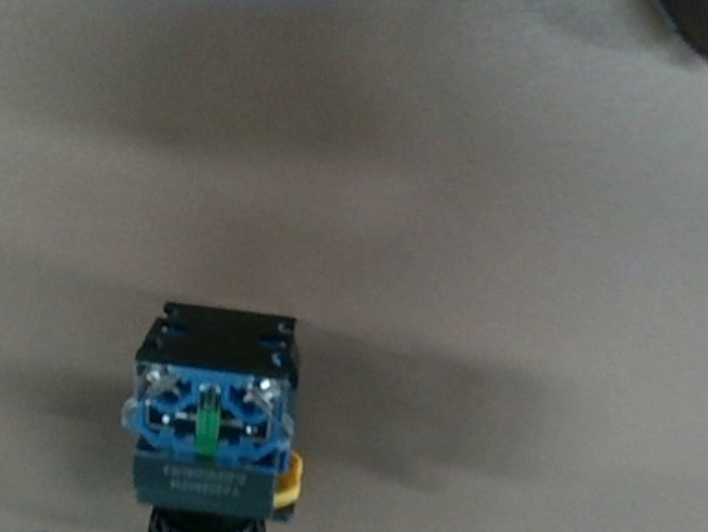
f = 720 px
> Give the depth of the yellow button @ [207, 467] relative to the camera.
156 millimeters.
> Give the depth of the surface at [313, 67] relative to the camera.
150 millimeters.
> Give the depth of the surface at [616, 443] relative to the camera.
190 millimeters.
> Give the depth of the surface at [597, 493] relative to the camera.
197 millimeters.
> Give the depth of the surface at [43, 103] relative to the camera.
152 millimeters.
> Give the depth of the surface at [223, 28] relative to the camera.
147 millimeters.
